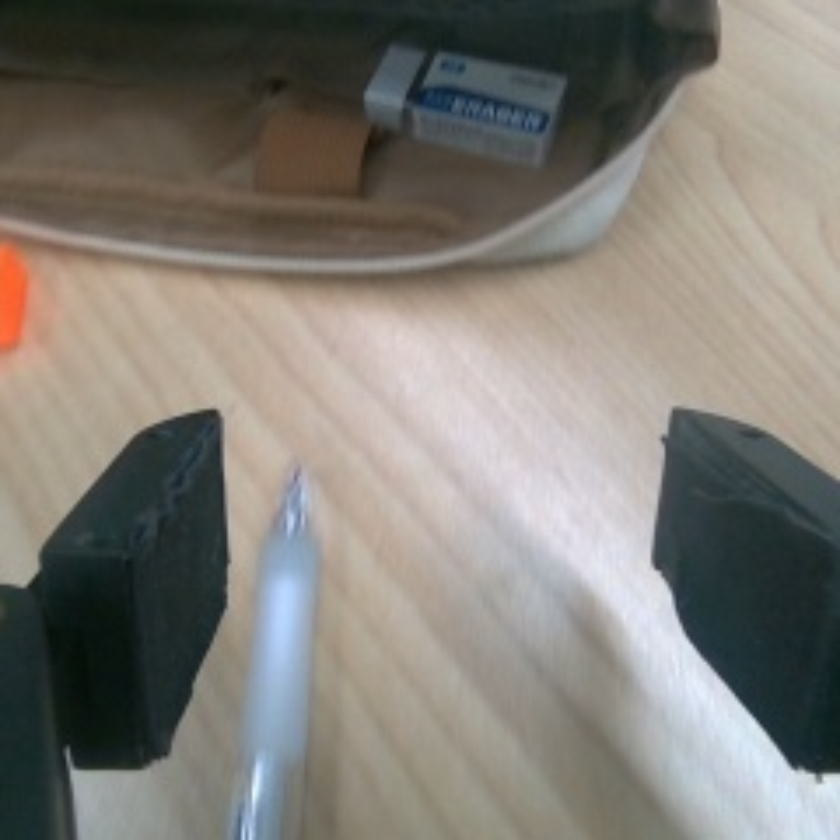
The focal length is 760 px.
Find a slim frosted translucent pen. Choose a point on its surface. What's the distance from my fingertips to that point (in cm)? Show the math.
Where the fingertips would meet: pixel (436, 463), depth ~ 11.2 cm
Slim frosted translucent pen: pixel (278, 694), depth ~ 13.0 cm
Ahead = object depth - fingertip depth = 13.0 - 11.2 = 1.8 cm
Right of the fingertips ~ -2.6 cm
Down from the fingertips ~ 4.1 cm
Total distance = sqrt(ahead**2 + right**2 + down**2) = sqrt(1.8**2 + (-2.6)**2 + 4.1**2) = 5.2 cm
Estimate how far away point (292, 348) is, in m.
0.169
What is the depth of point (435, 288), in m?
0.171
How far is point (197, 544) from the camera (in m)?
0.082
